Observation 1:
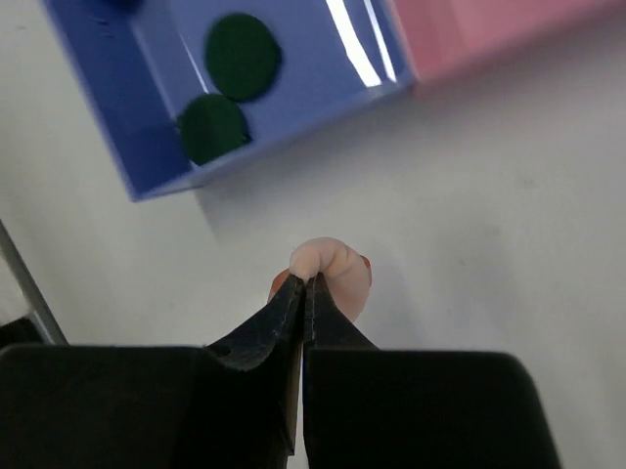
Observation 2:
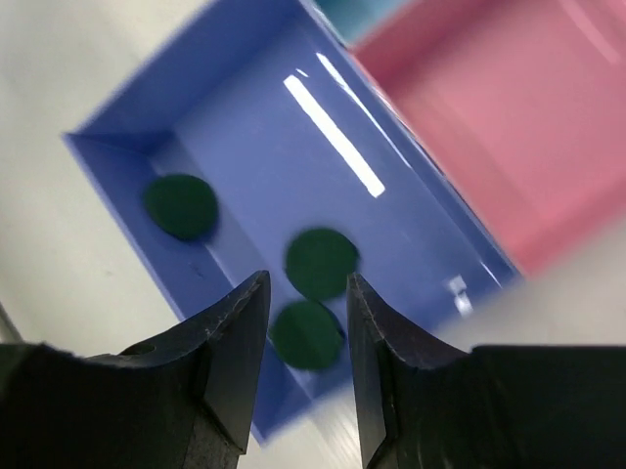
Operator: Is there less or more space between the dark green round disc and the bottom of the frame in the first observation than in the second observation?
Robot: more
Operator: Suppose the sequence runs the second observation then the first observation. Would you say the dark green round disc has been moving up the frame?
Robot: yes
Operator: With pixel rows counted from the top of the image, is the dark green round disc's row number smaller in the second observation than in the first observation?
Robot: no
